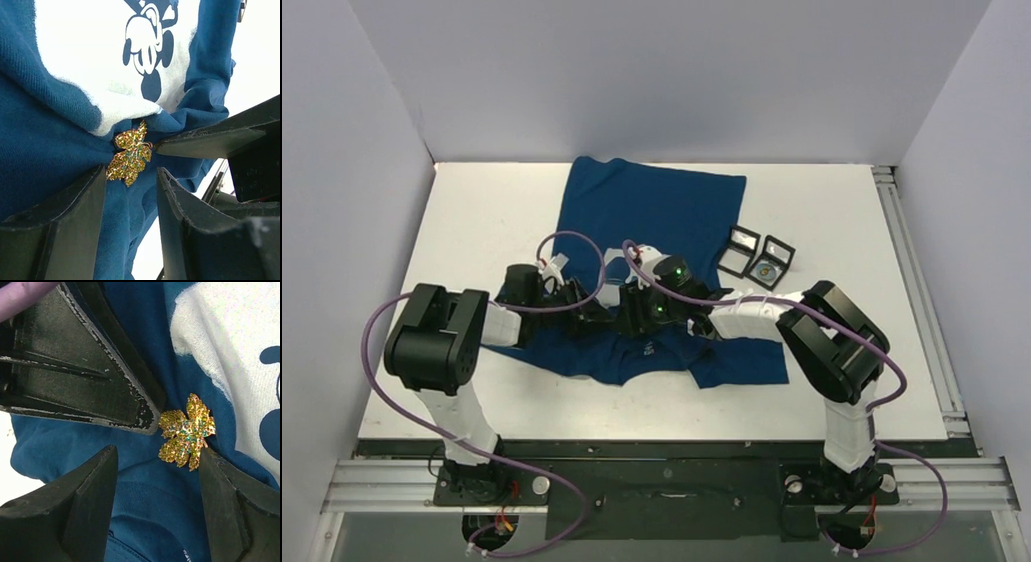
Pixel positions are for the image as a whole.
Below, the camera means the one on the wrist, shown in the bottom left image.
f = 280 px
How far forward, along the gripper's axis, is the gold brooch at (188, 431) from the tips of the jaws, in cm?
1.9 cm
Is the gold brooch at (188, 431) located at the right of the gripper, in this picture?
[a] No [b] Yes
b
